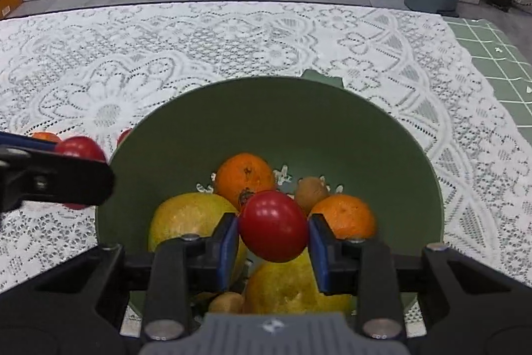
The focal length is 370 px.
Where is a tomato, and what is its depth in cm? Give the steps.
Pixel: (273, 226)
Opposite edges: (247, 201), (300, 253)
Apparent size = √((300 − 247)² + (253 − 201)²) = 74 px
Real size ≈ 2.9 cm
Distance = focal length × real size ÷ apparent size = 370 × 2.9 ÷ 74 = 14.5 cm
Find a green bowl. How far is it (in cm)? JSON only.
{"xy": [305, 125], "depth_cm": 28.3}
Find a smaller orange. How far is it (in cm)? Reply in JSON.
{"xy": [350, 220], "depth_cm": 23.5}
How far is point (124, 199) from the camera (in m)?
0.215
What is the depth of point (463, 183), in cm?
30.5
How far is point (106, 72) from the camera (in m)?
0.426
